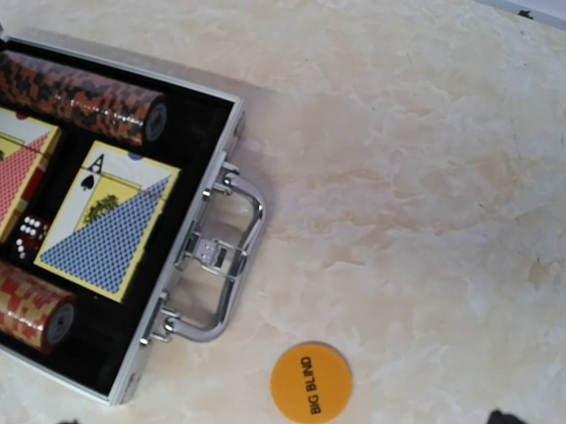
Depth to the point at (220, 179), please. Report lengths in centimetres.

approximately 27.9 centimetres

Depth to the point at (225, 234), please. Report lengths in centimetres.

approximately 29.4 centimetres

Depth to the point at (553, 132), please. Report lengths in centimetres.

approximately 32.4 centimetres

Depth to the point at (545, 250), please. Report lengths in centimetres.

approximately 29.3 centimetres

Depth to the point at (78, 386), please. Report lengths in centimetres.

approximately 23.1 centimetres

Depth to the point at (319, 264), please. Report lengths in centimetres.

approximately 28.9 centimetres

